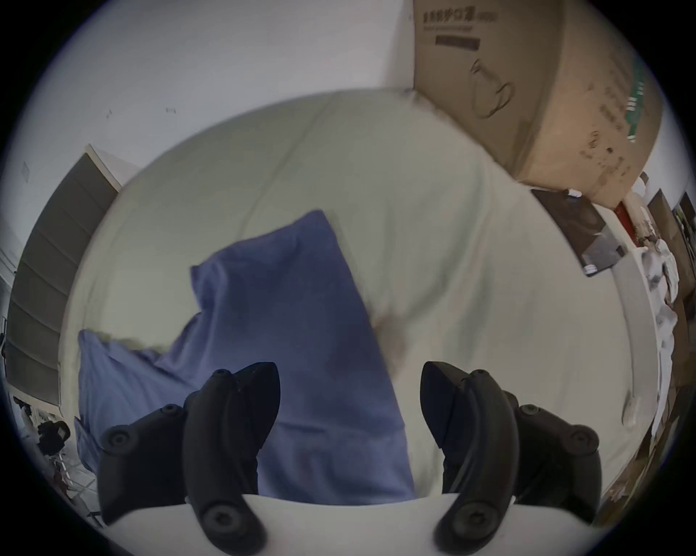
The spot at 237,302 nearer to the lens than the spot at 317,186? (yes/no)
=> Yes.
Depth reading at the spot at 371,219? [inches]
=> 7.8
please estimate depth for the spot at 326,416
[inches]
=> 4.7
